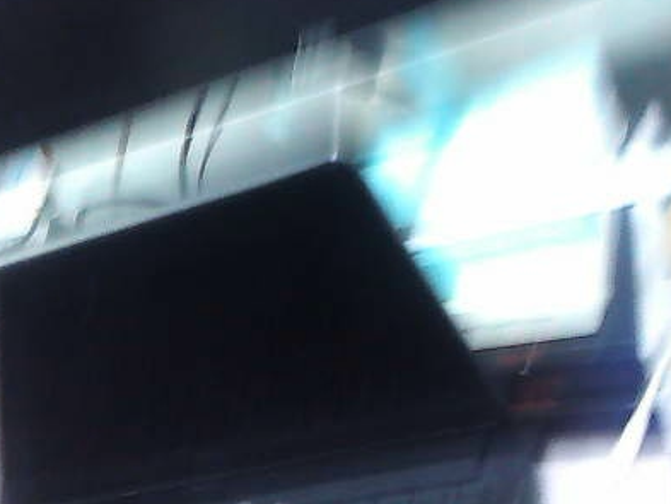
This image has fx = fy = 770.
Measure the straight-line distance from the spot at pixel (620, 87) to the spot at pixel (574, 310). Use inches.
roughly 9.5 inches
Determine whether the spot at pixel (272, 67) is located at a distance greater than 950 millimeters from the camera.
nope
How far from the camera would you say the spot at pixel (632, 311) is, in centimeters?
That's 37.0 centimeters.
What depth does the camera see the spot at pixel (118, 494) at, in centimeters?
Roughly 43.6 centimeters.
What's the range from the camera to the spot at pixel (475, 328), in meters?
Close to 0.394 meters.
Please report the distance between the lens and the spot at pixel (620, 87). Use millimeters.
545 millimeters from the camera.
